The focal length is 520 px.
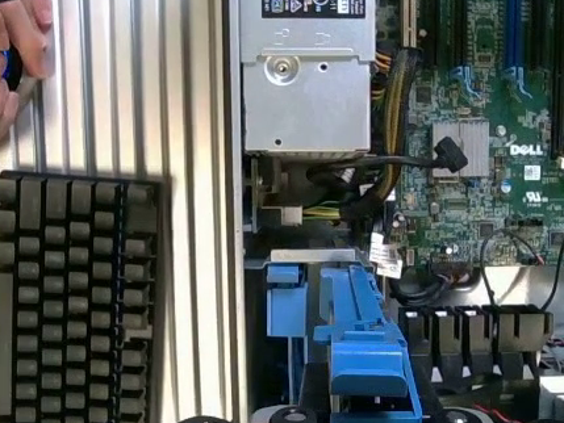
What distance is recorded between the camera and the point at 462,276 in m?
0.408

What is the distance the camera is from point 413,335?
13.29 inches

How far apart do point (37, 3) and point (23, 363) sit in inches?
11.08

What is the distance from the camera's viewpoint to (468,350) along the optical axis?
13.18 inches

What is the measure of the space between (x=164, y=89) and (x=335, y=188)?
0.161 m

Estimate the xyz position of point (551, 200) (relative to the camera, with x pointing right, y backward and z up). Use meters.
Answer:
(0.219, -0.403, 0.009)

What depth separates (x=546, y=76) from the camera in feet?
1.304

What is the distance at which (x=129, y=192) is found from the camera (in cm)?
40.6

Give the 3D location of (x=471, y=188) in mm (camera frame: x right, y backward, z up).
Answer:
(152, -405, 19)

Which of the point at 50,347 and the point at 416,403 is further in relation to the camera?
the point at 50,347

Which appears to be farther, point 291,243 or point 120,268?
point 120,268

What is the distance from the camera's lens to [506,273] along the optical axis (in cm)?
41.7

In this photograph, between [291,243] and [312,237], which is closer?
[291,243]

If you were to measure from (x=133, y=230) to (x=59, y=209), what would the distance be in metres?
0.057

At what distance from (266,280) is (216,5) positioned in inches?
9.96

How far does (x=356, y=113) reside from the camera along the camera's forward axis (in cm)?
25.9

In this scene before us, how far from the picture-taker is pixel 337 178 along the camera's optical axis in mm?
412

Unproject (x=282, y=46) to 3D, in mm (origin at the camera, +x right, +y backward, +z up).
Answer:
(0, -258, 81)

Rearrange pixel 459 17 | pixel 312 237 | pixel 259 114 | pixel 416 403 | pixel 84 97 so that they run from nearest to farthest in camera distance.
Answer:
pixel 416 403 → pixel 259 114 → pixel 312 237 → pixel 459 17 → pixel 84 97

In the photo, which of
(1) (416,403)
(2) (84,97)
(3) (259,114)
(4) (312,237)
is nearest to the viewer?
(1) (416,403)

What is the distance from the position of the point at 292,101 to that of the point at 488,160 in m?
0.205

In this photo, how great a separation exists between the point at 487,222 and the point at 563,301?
0.324ft

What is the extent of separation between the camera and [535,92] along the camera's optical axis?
0.399 meters
